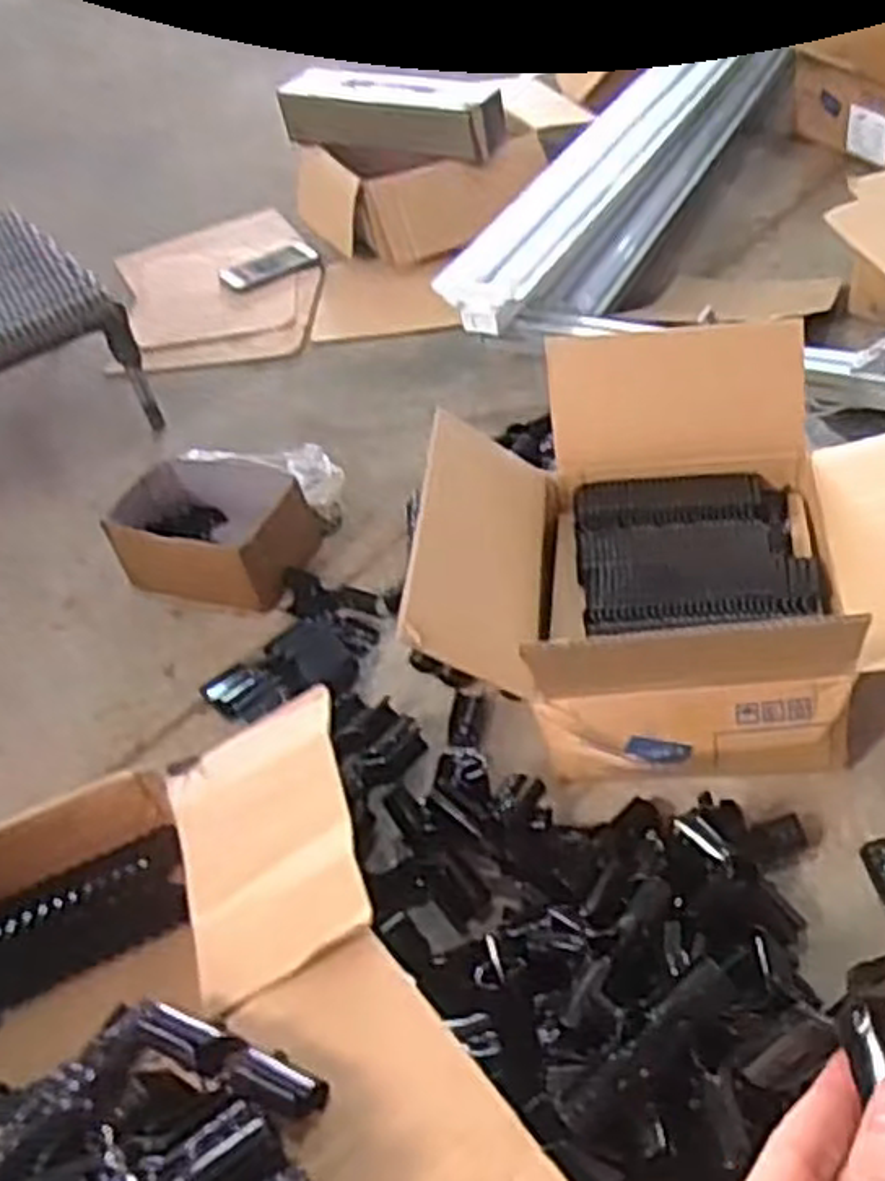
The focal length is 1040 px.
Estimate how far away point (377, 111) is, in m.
1.665
